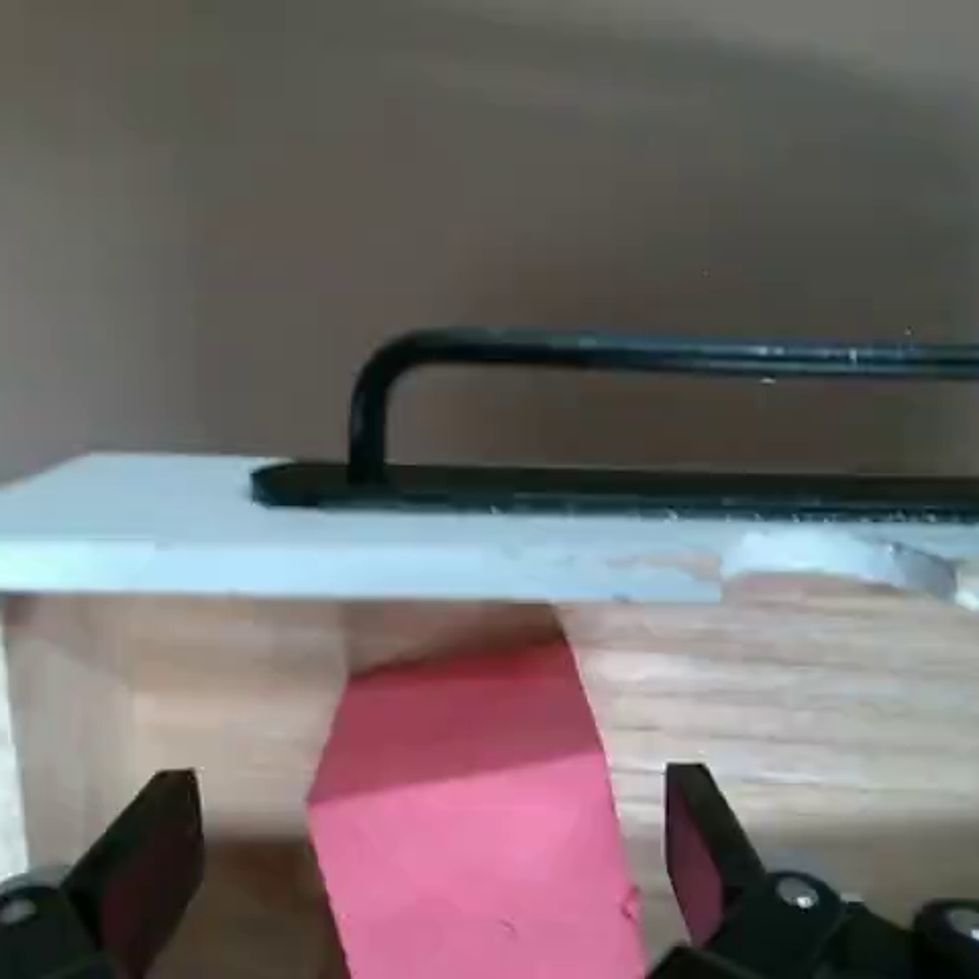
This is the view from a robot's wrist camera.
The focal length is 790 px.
**Question:** how much do i slide the jaws over and up or down so they're lined up on the red bag at (459, 816)
In cm, please.
**Answer:** Right by 0.4 cm; down by 0.2 cm

